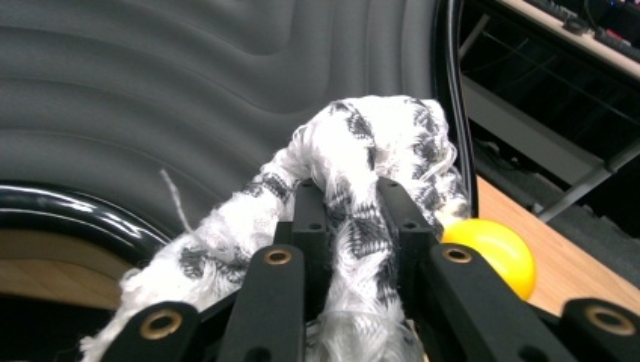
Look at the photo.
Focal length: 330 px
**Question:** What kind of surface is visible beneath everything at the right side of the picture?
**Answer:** a light wooden surface

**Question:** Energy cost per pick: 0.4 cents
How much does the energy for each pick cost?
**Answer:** The energy for each pick costs 0.4 cents.

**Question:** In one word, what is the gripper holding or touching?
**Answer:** cloth

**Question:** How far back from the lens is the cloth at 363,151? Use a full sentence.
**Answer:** Measured from the camera, the cloth at 363,151 is 9.4 cm away.

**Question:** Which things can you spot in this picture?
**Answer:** a black and white cloth, a yellow ball, a black ridged surface, gripper fingers

